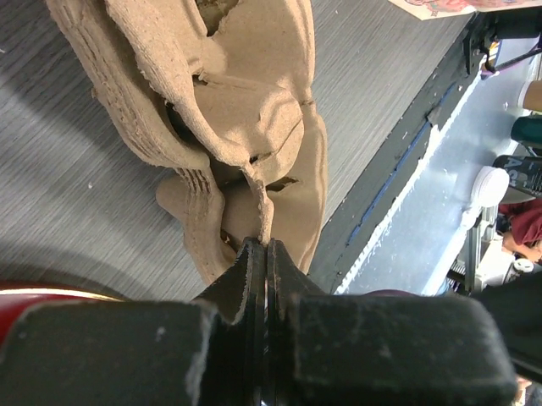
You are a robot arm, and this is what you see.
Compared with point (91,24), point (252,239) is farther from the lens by 3.4 centimeters.
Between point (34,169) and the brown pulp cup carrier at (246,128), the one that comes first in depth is the brown pulp cup carrier at (246,128).
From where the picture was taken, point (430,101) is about 46.5 centimeters away.
